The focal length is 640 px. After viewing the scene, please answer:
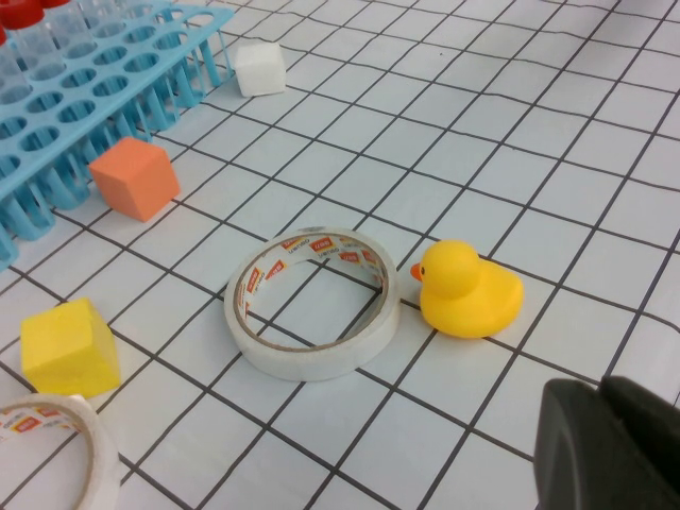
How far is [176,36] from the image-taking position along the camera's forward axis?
19.74 inches

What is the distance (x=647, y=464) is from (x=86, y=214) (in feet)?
1.36

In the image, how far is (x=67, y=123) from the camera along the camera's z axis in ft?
1.40

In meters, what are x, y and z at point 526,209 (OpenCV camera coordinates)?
(0.108, -0.030, 0.383)

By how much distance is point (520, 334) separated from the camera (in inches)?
12.55

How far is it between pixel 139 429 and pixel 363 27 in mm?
413

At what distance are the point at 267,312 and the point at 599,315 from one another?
0.17 meters

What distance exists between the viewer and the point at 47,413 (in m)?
0.31

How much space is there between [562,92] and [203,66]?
0.967ft

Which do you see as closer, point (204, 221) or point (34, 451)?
point (34, 451)

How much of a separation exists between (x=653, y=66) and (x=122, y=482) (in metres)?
0.44

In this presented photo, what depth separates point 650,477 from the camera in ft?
0.26

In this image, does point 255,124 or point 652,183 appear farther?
point 255,124

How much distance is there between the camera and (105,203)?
1.453 ft

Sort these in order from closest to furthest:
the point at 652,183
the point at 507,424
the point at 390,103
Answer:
the point at 507,424 → the point at 652,183 → the point at 390,103

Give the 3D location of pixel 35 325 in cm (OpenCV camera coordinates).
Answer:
(-14.9, 3.1, 31.6)

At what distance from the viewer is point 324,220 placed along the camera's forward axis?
40.1 cm

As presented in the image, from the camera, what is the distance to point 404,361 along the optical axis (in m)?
0.32

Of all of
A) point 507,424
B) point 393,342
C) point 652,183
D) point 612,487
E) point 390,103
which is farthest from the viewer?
point 390,103

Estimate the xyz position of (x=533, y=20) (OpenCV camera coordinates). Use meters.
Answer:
(0.160, -0.202, 0.547)

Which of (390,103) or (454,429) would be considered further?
(390,103)

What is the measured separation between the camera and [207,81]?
0.54 metres

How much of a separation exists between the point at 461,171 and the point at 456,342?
0.14 m
